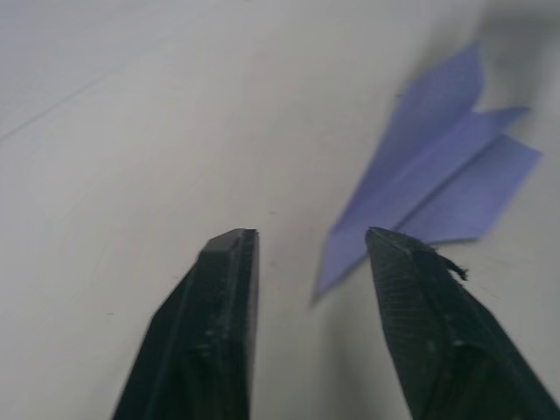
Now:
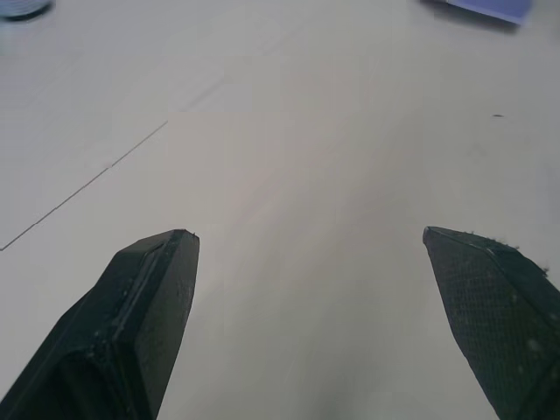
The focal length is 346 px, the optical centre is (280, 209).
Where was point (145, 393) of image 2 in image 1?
on the gripper
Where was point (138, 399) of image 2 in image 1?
on the gripper
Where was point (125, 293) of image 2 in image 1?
on the gripper
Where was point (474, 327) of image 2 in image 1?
on the gripper
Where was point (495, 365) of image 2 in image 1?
on the gripper
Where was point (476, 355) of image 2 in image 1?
on the gripper
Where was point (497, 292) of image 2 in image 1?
on the gripper
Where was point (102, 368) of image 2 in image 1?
on the gripper
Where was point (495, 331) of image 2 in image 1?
on the gripper
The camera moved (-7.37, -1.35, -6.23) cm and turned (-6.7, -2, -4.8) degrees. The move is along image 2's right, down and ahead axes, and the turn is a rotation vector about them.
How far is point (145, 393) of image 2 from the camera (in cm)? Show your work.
Same point in image 1: it moves with the camera, so can't triangulate
Estimated depth: about 6.1 cm
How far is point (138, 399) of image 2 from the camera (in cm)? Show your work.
Same point in image 1: it moves with the camera, so can't triangulate
Estimated depth: about 6.0 cm
